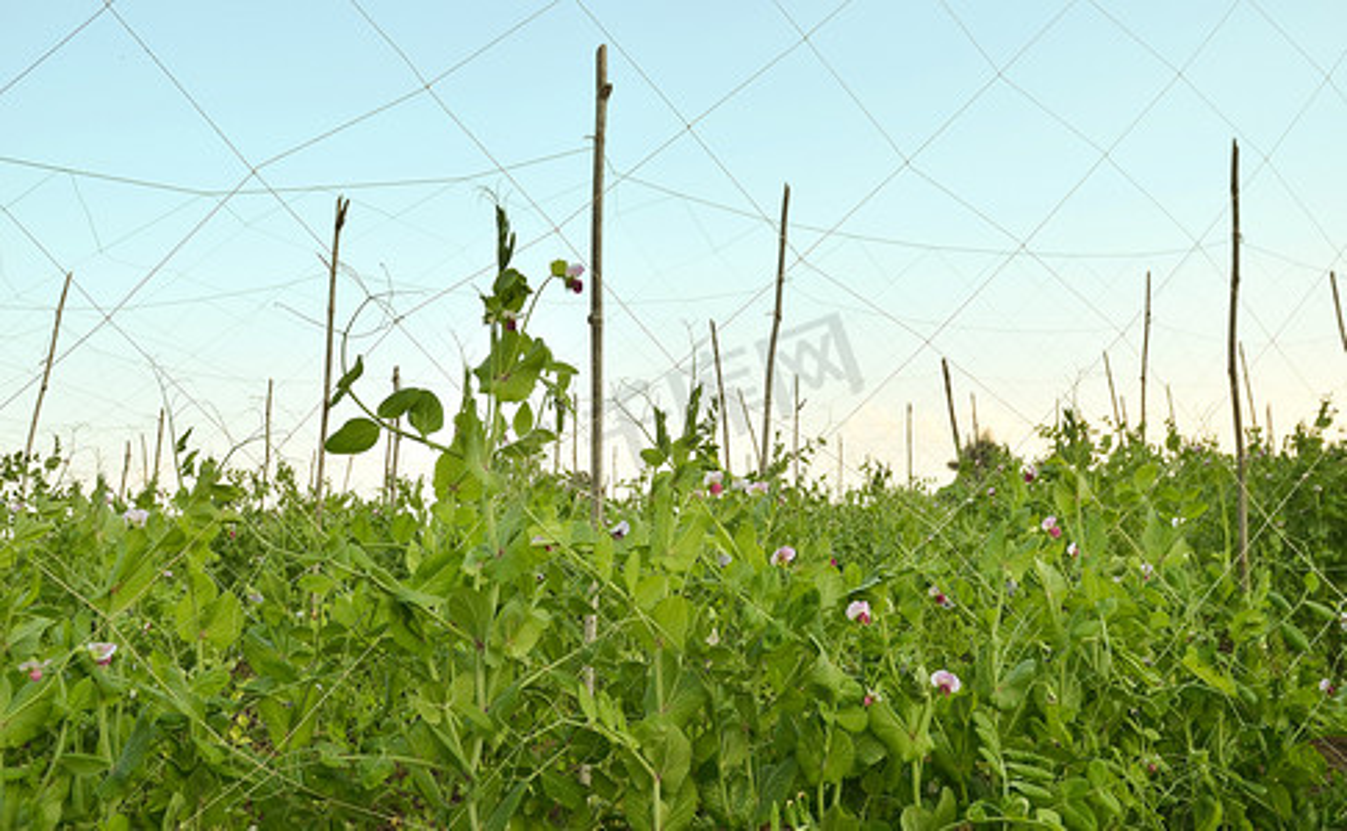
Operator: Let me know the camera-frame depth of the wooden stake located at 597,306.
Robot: The wooden stake located at 597,306 is at a depth of 8.5 ft.
